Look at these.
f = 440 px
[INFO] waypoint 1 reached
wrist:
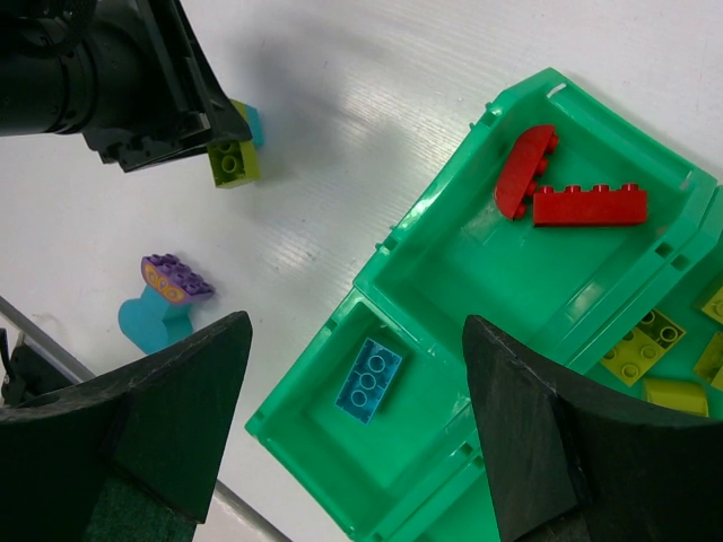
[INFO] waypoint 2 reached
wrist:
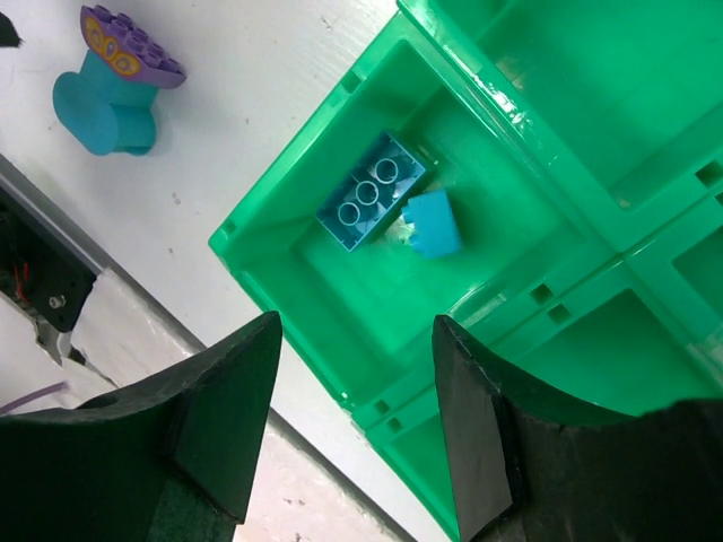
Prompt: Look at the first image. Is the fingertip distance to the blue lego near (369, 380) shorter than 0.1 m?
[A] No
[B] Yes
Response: [A] No

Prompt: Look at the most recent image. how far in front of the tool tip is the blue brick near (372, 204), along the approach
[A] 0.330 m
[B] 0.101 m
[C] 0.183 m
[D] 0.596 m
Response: [B] 0.101 m

